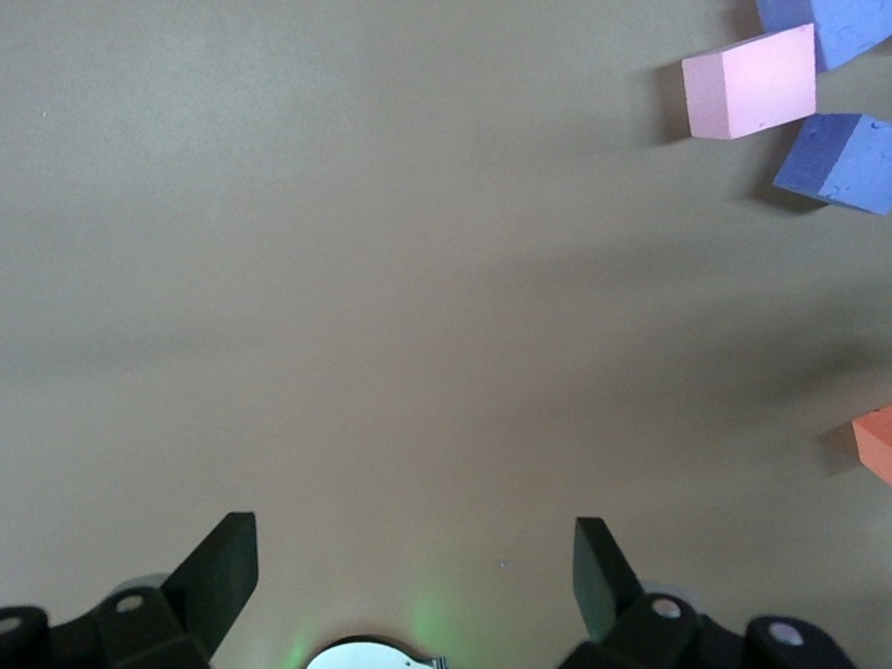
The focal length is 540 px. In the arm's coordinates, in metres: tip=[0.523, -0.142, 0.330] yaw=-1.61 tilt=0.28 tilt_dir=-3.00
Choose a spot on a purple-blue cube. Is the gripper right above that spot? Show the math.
Purple-blue cube: pixel (838, 163)
Going straight down, the gripper lands at: (417, 274)
Error right in the image ~ 0.322 m
Error up in the image ~ 0.092 m
Image right, in the arm's axes = (cos(yaw), sin(yaw)) = (cos(-1.61), sin(-1.61)) = (-0.039, -0.999)
Image up, in the arm's axes = (-sin(yaw), cos(yaw)) = (0.999, -0.039)
Move = error right * image right + error up * image up = 0.322 * (-0.039, -0.999) + 0.092 * (0.999, -0.039) = (0.079, -0.325) m
Target = tip + move = (0.523, -0.142) + (0.079, -0.325) = (0.602, -0.467) m
Distance to move = sqrt(0.079**2 + (-0.325)**2) = 0.334 m
Lined up (within 0.02 m)? 0.334 >= 0.02, so no
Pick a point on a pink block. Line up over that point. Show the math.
Pink block: pixel (747, 87)
Going straight down, the gripper lands at: (417, 274)
Error right in the image ~ 0.239 m
Error up in the image ~ 0.145 m
Image right, in the arm's axes = (cos(yaw), sin(yaw)) = (cos(-1.61), sin(-1.61)) = (-0.039, -0.999)
Image up, in the arm's axes = (-sin(yaw), cos(yaw)) = (0.999, -0.039)
Move = error right * image right + error up * image up = 0.239 * (-0.039, -0.999) + 0.145 * (0.999, -0.039) = (0.136, -0.244) m
Target = tip + move = (0.523, -0.142) + (0.136, -0.244) = (0.659, -0.386) m
Distance to move = sqrt(0.136**2 + (-0.244)**2) = 0.279 m
Already lined up (within 0.02 m)? 0.279 >= 0.02, so no
